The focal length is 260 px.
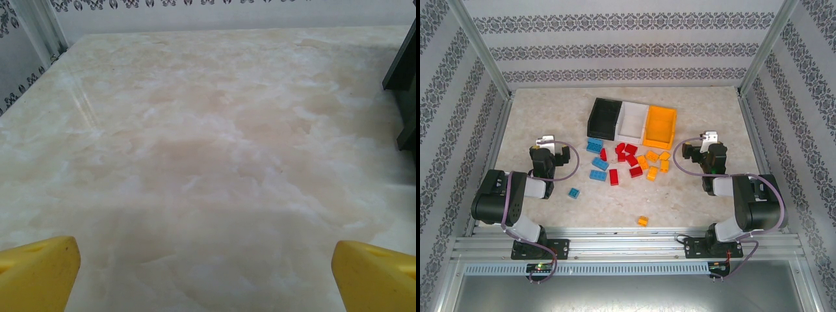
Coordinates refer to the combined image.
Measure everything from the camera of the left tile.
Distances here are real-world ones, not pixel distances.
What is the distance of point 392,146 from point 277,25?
0.917 ft

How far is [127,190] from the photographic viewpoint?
8.04 inches

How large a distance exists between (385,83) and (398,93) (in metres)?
0.020

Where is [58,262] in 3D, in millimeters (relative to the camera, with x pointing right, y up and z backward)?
(-47, -34, -83)

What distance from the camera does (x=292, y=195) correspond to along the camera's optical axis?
190mm

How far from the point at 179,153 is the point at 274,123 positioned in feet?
0.315

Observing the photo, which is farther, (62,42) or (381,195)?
(62,42)

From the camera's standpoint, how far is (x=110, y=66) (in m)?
0.351

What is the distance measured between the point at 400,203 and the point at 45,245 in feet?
0.700

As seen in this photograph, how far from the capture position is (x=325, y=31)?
14.89 inches

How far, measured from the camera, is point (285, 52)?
0.343m

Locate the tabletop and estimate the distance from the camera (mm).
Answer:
(208, 163), 217 mm

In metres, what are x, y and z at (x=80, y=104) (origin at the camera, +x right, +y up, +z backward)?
(-0.141, 0.061, -0.291)

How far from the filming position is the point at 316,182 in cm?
19.6

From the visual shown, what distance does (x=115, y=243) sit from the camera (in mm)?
174

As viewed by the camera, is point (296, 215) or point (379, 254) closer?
point (379, 254)

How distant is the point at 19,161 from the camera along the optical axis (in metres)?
0.235

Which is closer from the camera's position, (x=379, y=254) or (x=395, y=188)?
(x=379, y=254)
